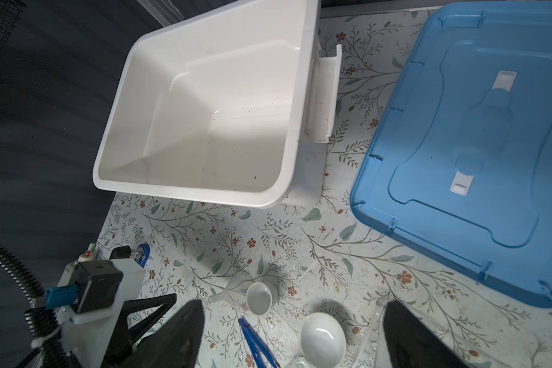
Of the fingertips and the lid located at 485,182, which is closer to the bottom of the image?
The fingertips.
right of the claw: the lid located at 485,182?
Yes.
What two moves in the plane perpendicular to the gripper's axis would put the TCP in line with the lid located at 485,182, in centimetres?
23.9 cm right, then 2.6 cm down.
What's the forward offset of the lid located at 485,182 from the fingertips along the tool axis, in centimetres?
17.8 cm.
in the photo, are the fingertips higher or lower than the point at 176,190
Lower.
